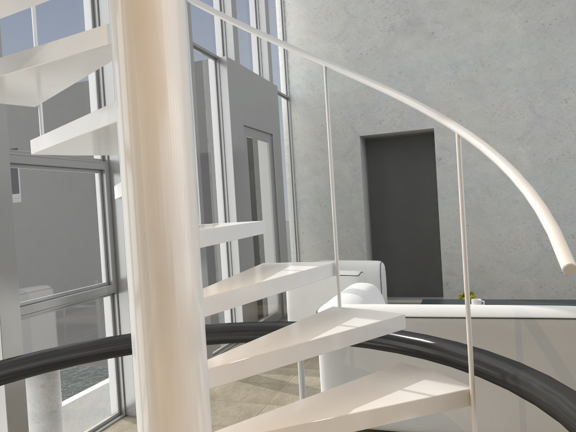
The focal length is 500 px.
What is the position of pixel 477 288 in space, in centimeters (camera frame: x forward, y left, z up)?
(588, -224, -85)

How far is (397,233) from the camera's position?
6508 millimetres

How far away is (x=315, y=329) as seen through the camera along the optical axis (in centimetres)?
184

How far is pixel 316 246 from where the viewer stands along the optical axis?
21.4ft

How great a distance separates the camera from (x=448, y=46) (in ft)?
19.3

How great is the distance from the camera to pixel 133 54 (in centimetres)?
127

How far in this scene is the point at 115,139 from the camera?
71.2 inches

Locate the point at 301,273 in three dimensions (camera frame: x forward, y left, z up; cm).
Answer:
(197, -5, -23)

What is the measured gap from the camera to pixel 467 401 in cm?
170

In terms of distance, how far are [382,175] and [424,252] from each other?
1129mm

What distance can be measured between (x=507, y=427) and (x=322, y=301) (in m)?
1.96

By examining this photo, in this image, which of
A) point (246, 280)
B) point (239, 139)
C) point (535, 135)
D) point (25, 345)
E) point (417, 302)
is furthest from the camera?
point (417, 302)

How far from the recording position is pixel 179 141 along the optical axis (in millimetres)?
1309

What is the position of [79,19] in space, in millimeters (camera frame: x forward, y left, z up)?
(3012, 1258, 1187)

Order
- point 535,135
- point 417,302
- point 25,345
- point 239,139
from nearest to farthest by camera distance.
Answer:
point 25,345 < point 239,139 < point 535,135 < point 417,302

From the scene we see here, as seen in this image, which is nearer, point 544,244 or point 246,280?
point 246,280

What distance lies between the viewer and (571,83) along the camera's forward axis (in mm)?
5481

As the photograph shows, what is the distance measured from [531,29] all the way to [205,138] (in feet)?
12.9

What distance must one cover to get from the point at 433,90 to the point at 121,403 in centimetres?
479

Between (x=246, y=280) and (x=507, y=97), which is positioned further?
(x=507, y=97)

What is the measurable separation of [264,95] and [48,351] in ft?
12.9

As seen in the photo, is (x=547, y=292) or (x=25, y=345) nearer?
(x=25, y=345)

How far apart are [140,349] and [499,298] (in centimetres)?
536
